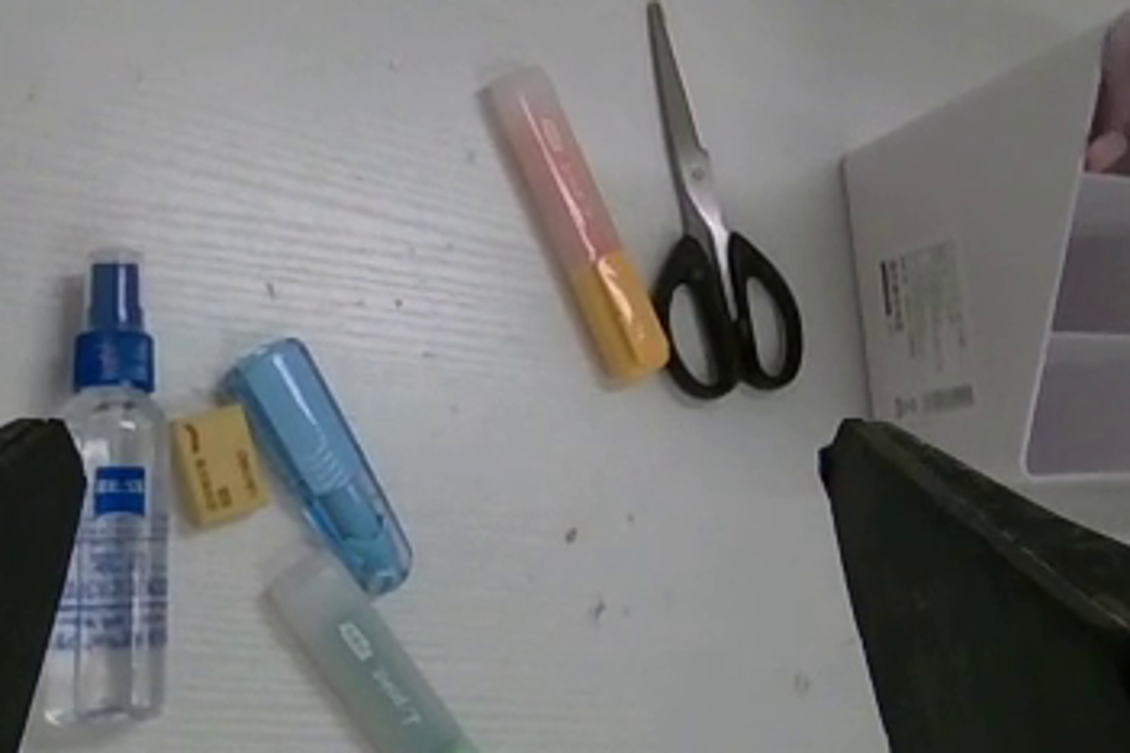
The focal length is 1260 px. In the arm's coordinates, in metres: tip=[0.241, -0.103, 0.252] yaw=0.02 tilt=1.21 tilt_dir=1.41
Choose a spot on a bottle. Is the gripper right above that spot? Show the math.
Bottle: at (101, 677)
Where the gripper would land: (133, 566)
Gap right in the image ≈ -0.006 m
Gap up in the image ≈ -0.029 m
Image right, in the arm's axes = (cos(yaw), sin(yaw)) = (cos(0.02), sin(0.02)) = (1.000, 0.020)
Image up, in the arm's axes = (-sin(yaw), cos(yaw)) = (-0.020, 1.000)
Move = gap right * image right + gap up * image up = -0.006 * (1.000, 0.020) + (-0.029) * (-0.020, 1.000) = (-0.005, -0.029) m
Target = tip + move = (0.241, -0.103) + (-0.005, -0.029) = (0.236, -0.132) m
Length of the move = sqrt((-0.005)^2 + (-0.029)^2) = 0.029 m
Lined up (within 0.02 m)? 0.029 >= 0.02, so no
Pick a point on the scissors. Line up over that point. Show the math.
Scissors: at (709, 265)
Where the gripper would land: (133, 566)
Gap right in the image ≈ 0.205 m
Gap up in the image ≈ 0.118 m
Image right, in the arm's axes = (cos(yaw), sin(yaw)) = (cos(0.02), sin(0.02)) = (1.000, 0.020)
Image up, in the arm's axes = (-sin(yaw), cos(yaw)) = (-0.020, 1.000)
Move = gap right * image right + gap up * image up = 0.205 * (1.000, 0.020) + 0.118 * (-0.020, 1.000) = (0.203, 0.122) m
Target = tip + move = (0.241, -0.103) + (0.203, 0.122) = (0.444, 0.019) m
Length of the move = sqrt(0.203^2 + 0.122^2) = 0.237 m
Lined up already (within 0.02 m)? 0.237 >= 0.02, so no
